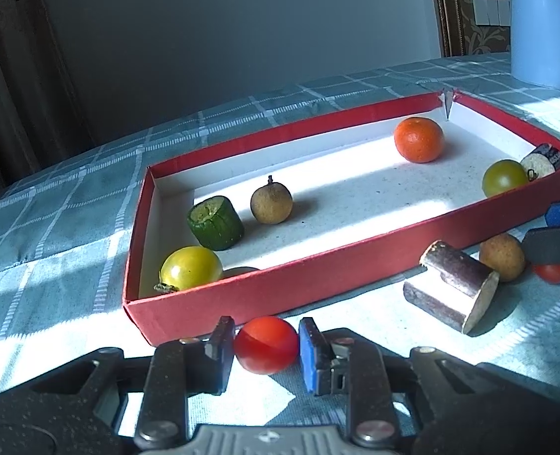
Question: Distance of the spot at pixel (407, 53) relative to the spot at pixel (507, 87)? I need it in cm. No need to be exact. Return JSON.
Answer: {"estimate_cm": 68}

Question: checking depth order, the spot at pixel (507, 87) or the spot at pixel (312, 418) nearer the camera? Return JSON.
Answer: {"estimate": "spot at pixel (312, 418)"}

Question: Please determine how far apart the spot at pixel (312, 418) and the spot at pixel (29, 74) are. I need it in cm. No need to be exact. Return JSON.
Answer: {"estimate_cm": 122}

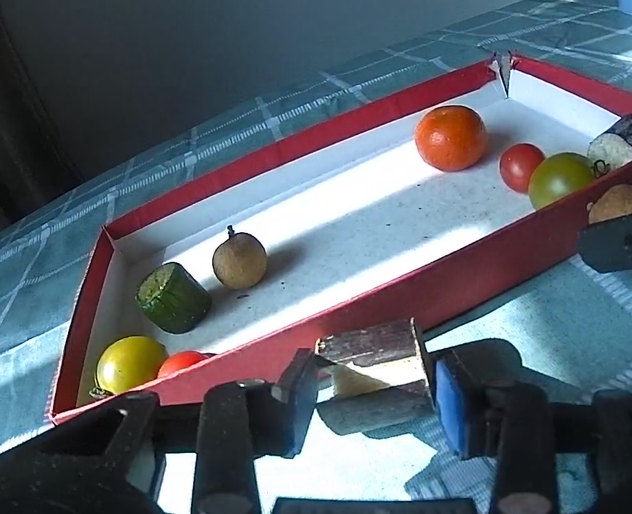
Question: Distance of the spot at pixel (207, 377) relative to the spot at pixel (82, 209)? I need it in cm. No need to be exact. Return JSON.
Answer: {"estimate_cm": 41}

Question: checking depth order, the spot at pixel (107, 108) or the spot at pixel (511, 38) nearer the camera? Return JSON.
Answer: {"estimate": "spot at pixel (511, 38)"}

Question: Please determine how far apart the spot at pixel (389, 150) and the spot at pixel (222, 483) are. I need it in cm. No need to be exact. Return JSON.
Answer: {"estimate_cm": 30}

